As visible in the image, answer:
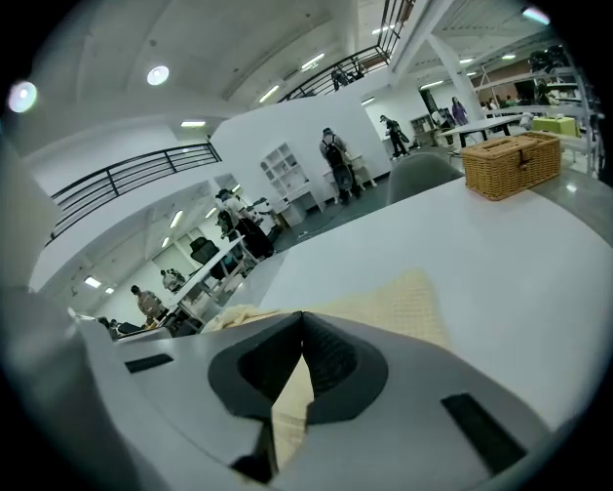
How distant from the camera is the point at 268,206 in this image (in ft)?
12.99

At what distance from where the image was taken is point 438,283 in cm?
16.7

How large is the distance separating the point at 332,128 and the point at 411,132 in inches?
140.04

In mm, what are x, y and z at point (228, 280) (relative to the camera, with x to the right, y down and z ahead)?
(-982, 447, 1707)

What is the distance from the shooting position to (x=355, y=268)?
29.7 cm

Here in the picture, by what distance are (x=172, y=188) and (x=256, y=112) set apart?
2.74m

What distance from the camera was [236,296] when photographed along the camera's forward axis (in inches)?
19.65

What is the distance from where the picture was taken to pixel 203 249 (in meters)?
2.32

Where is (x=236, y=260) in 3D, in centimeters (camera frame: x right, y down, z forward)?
(-108.6, 23.0, 214.6)

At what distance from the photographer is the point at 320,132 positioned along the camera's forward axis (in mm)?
2889

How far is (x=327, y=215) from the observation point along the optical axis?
3.04m

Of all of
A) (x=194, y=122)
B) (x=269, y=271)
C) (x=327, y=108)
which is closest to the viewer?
(x=269, y=271)

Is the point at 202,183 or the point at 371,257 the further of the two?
the point at 202,183

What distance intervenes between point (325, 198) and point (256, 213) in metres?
1.80

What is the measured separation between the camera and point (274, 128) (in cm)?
299.1

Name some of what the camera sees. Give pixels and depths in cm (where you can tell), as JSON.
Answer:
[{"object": "cloth", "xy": [403, 303], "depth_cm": 18.1}, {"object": "basket", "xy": [510, 163]}]

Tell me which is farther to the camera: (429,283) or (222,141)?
(222,141)

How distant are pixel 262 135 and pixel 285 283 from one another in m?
4.13
